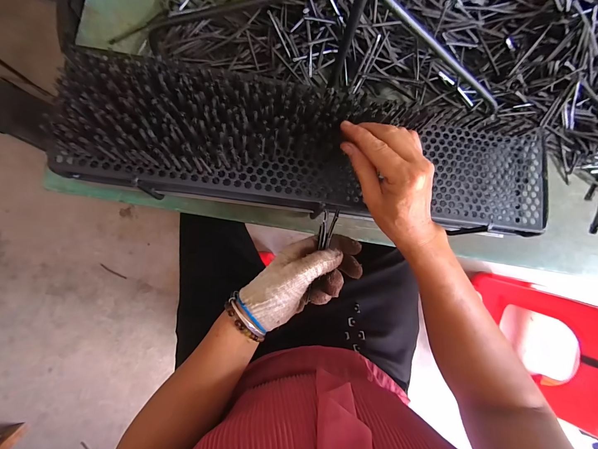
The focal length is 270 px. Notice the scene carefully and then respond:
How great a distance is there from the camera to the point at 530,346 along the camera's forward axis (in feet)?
3.657

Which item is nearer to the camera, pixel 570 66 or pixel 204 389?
pixel 204 389

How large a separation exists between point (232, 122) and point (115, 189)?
208 mm

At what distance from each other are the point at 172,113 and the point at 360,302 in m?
0.376

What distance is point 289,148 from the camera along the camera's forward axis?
31.6cm

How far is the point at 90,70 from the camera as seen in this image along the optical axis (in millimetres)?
275

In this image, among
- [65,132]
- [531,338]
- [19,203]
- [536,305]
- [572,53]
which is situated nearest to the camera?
[65,132]

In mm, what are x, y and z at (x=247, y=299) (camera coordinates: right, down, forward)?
(-53, 77, 276)

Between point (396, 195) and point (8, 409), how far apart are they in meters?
1.404

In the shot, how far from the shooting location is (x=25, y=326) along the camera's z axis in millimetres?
897

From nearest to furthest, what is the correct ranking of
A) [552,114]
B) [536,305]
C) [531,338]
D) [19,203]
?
[552,114] → [536,305] → [19,203] → [531,338]

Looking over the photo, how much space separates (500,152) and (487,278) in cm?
84.6

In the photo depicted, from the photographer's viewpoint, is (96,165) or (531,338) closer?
(96,165)

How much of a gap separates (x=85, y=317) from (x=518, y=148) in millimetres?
1231

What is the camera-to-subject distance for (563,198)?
450 mm

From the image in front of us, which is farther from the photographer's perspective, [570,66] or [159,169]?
[570,66]

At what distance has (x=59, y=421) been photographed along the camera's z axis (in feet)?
3.031

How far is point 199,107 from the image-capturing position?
28.4 cm

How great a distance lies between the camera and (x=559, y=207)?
0.450m

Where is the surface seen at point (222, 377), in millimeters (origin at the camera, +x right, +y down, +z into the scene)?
(-84, 169, 293)

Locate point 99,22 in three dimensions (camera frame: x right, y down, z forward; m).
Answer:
(-0.293, -0.296, 0.392)

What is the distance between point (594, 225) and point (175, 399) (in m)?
0.684

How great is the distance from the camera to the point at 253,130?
0.313m
